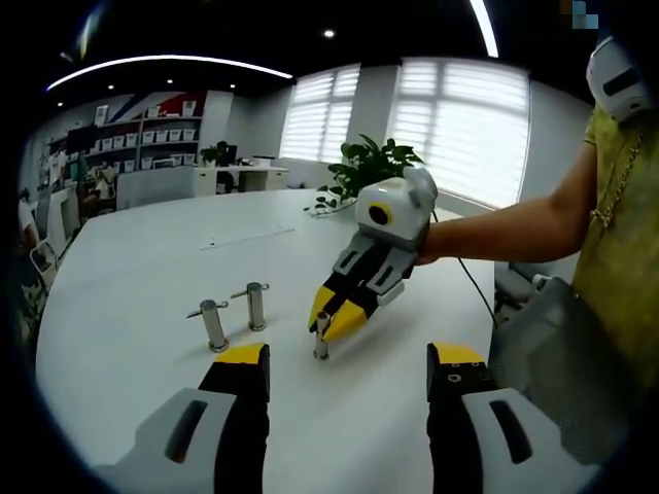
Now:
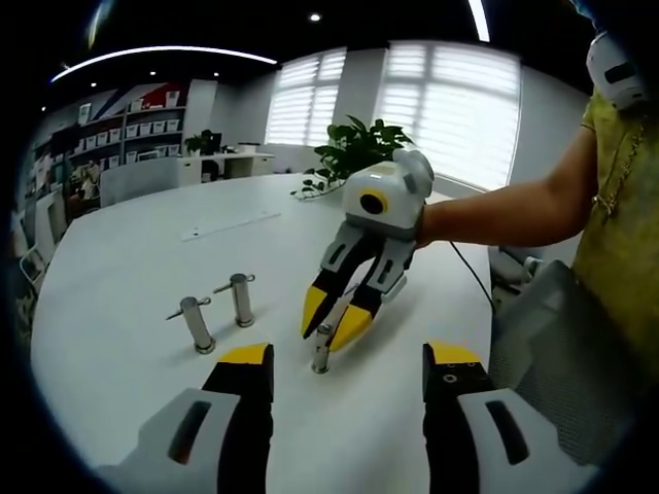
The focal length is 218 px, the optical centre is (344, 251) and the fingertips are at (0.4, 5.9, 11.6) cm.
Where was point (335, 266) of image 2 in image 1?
[345, 269]
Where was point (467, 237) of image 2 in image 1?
[473, 253]
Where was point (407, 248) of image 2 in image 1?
[408, 257]
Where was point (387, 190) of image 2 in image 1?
[392, 203]
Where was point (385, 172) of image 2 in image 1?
[392, 187]
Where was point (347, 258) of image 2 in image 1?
[357, 264]
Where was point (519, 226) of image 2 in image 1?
[523, 243]
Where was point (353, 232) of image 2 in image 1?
[365, 240]
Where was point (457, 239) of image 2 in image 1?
[464, 255]
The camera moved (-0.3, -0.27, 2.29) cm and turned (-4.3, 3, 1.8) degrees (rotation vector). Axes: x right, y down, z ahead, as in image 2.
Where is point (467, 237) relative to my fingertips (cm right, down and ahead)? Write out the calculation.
Match in image 1: (473, 253)
Lens distortion: too large to triangulate
Estimated depth ~ 25.2 cm
Right of the camera ~ 16.2 cm
Down from the camera ~ -1.8 cm
From the fingertips = (right, down, depth) - fingertips = (16.2, -1.8, 25.2) - (0.4, 5.9, 11.6) = (15.8, -7.7, 13.6) cm
Between the fingers? no
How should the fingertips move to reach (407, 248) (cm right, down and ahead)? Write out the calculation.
Match in image 1: (408, 257)
Lens distortion: too large to triangulate
Estimated depth ~ 21.0 cm
Right of the camera ~ 6.3 cm
Down from the camera ~ -0.3 cm
From the fingertips = (right, down, depth) - fingertips = (6.3, -0.3, 21.0) - (0.4, 5.9, 11.6) = (5.9, -6.2, 9.4) cm
Between the fingers? no
